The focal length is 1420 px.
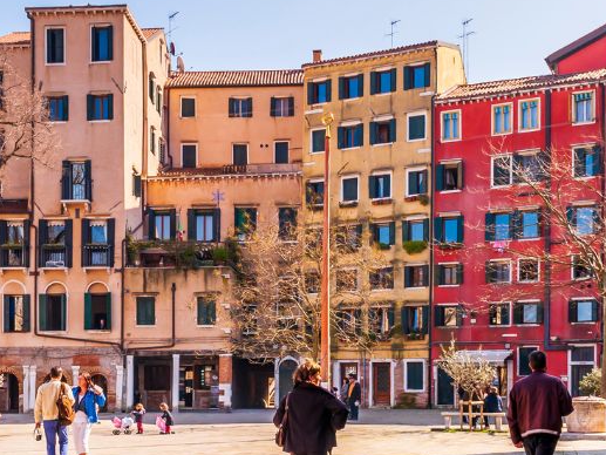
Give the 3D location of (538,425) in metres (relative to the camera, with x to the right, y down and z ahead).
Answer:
(2.38, 2.01, 14.89)

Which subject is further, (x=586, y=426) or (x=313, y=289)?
(x=313, y=289)

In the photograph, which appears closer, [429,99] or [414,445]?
[414,445]

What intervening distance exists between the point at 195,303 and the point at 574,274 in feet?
51.0

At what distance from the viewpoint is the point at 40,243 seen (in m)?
60.5

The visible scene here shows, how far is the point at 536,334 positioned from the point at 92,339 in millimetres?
18395

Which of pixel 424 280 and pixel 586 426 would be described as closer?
pixel 586 426

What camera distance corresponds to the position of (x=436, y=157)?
202 feet

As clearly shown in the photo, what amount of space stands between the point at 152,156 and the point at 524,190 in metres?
17.4

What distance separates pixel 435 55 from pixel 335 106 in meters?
5.33

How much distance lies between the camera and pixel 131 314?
60.7m

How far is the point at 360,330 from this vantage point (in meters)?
61.0

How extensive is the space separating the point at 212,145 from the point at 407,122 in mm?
11353

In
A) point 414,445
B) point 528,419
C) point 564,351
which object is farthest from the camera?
point 564,351

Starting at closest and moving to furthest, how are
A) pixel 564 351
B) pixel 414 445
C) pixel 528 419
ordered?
pixel 528 419 < pixel 414 445 < pixel 564 351

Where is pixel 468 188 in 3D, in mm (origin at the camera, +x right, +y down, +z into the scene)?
(6904, -1663, 60814)

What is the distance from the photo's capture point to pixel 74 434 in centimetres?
2270

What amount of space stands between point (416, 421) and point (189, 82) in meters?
29.0

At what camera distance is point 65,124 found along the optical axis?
198ft

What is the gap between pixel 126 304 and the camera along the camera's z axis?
6058cm

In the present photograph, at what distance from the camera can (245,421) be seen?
1856 inches

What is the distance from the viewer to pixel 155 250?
2395 inches

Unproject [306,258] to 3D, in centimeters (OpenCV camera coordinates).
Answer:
(13, 123, 5700)
